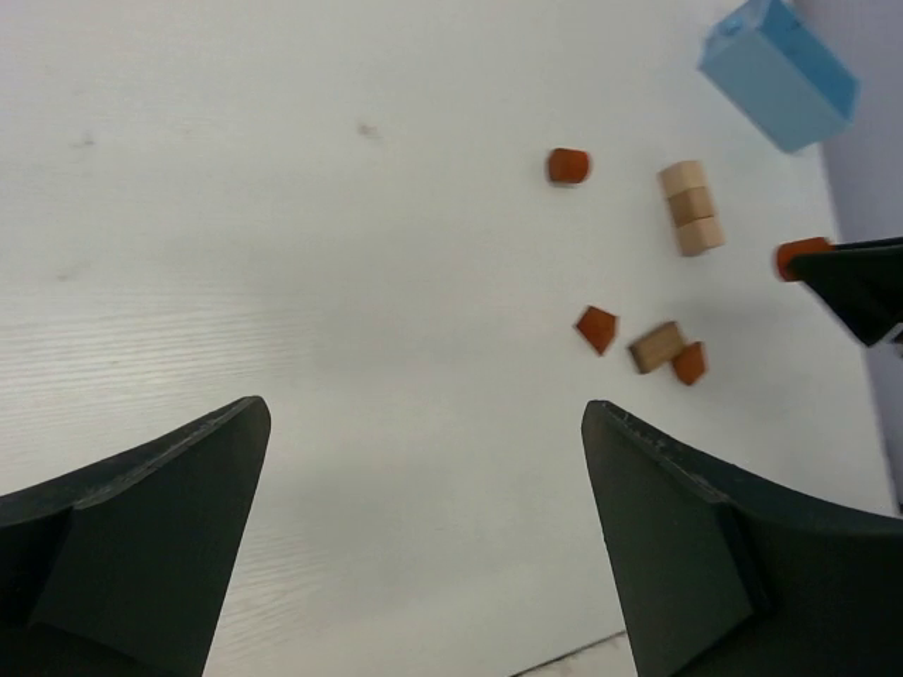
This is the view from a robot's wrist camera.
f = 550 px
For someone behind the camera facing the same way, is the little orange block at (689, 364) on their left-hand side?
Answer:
no
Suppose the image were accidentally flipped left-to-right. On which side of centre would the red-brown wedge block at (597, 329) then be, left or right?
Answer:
left
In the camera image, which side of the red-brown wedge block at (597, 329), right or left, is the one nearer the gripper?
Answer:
left
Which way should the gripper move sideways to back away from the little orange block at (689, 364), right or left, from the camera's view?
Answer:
left
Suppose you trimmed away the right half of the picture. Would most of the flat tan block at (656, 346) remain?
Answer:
no
